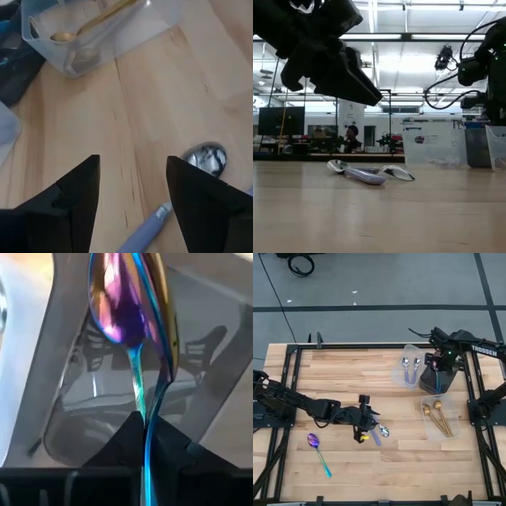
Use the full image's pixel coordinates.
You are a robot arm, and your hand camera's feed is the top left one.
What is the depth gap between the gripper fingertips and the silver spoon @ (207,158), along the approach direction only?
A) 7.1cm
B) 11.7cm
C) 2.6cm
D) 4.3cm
A) 7.1cm
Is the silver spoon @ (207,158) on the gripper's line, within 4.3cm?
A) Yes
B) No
B) No
